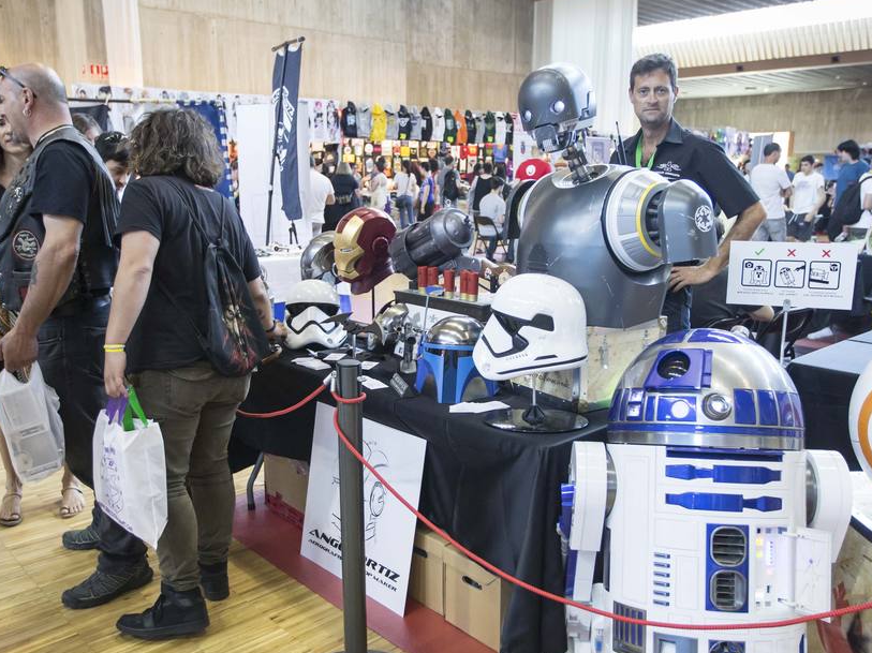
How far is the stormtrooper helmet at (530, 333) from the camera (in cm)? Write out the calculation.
Endpoints: (472, 351), (588, 351)
True size ≈ 30.1 cm
Apparent size = 588 - 472 = 116 px
Focal length ≈ 760 px
Distance from the camera = focal length * true size / apparent size = 760 * 30.1 / 116 = 197.2 cm
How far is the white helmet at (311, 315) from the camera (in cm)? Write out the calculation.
Endpoints: (315, 279), (315, 350)
True size ≈ 29.2 cm
Apparent size = 350 - 279 = 71 px
Distance from the camera = focal length * true size / apparent size = 760 * 29.2 / 71 = 312.6 cm
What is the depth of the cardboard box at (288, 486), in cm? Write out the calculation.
Endpoints: (298, 460), (298, 526)
True size ≈ 29.6 cm
Apparent size = 526 - 460 = 66 px
Distance from the camera = focal length * true size / apparent size = 760 * 29.6 / 66 = 340.8 cm
